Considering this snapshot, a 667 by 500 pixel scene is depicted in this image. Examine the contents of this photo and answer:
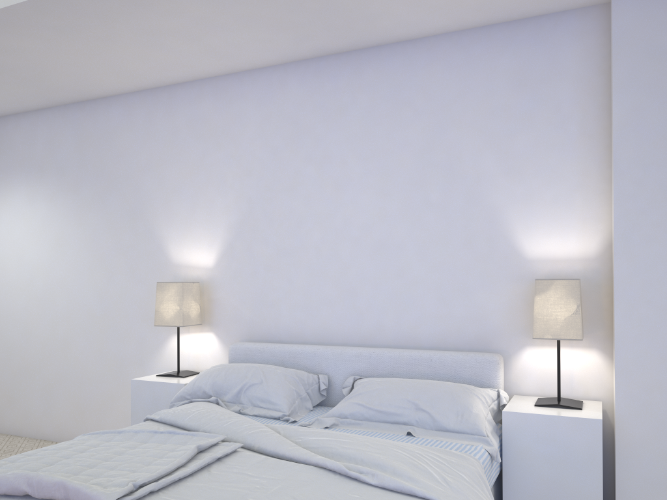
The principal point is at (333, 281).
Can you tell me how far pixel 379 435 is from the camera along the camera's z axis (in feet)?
8.23

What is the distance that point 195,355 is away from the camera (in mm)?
3758

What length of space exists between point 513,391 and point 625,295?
2.51 feet

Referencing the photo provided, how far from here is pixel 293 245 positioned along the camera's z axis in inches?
136

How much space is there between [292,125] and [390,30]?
0.79 meters

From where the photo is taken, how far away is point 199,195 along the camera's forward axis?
3.75 metres

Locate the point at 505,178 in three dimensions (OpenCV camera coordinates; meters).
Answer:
(0.88, -0.52, 2.94)

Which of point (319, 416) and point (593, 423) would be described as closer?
point (593, 423)

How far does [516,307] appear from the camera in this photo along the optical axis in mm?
2917

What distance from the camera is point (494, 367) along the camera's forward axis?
2799mm

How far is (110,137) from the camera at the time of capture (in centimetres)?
408

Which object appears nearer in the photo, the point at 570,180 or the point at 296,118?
the point at 570,180

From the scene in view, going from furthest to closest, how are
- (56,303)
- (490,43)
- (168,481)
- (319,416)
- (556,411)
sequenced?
1. (56,303)
2. (490,43)
3. (319,416)
4. (556,411)
5. (168,481)

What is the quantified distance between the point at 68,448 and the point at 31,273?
2653 mm

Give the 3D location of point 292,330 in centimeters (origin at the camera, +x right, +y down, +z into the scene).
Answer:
(-25, 30, 346)

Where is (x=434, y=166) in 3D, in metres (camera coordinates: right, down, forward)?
(0.54, -0.62, 3.10)

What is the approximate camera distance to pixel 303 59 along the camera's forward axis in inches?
135

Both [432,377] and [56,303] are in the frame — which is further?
[56,303]

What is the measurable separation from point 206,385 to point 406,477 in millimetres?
1536

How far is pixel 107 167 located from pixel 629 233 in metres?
3.35

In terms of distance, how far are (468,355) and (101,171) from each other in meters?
2.87

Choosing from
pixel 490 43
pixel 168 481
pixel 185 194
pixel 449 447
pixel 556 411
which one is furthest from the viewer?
pixel 185 194

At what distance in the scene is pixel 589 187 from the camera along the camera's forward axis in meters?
2.78
